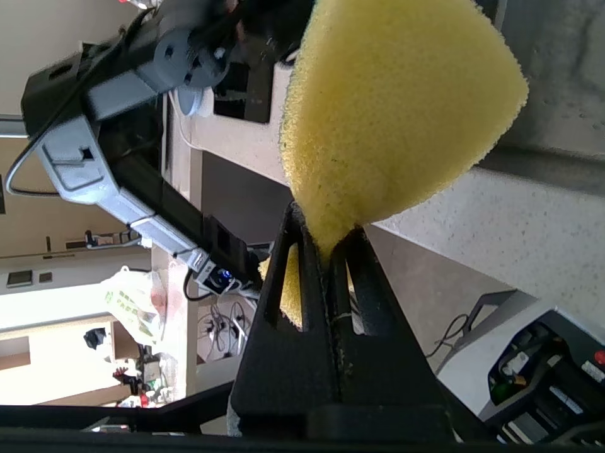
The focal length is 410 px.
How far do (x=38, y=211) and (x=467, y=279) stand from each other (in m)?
3.069

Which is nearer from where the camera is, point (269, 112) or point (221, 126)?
point (269, 112)

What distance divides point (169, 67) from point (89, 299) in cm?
342.1

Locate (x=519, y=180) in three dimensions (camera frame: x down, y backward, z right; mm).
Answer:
(-45, -401, 208)

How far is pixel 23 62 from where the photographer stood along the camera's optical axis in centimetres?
142.8

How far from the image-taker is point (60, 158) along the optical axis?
395mm

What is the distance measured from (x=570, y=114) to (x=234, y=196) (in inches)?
42.08

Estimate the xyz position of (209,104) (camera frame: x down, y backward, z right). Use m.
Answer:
(-0.328, -1.076, -0.251)

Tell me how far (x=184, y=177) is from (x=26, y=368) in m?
4.744

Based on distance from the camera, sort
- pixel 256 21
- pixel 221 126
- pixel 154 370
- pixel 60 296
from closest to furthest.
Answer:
pixel 256 21 < pixel 221 126 < pixel 154 370 < pixel 60 296

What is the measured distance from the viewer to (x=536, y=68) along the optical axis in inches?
22.23

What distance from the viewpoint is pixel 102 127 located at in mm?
395

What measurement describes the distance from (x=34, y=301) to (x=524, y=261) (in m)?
3.475

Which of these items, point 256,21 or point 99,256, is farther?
point 99,256

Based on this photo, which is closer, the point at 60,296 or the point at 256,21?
the point at 256,21

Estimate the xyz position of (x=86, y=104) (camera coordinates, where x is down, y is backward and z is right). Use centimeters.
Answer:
(-11.5, -36.6, -20.2)

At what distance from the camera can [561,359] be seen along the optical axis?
1012 mm

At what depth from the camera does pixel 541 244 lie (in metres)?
0.385

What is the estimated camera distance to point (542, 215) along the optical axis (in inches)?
15.08

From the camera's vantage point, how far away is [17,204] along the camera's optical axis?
115.32 inches

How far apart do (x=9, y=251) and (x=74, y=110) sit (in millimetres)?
3357

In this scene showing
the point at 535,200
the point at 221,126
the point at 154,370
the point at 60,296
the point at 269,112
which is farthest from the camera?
the point at 60,296

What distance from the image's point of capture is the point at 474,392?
3.852ft
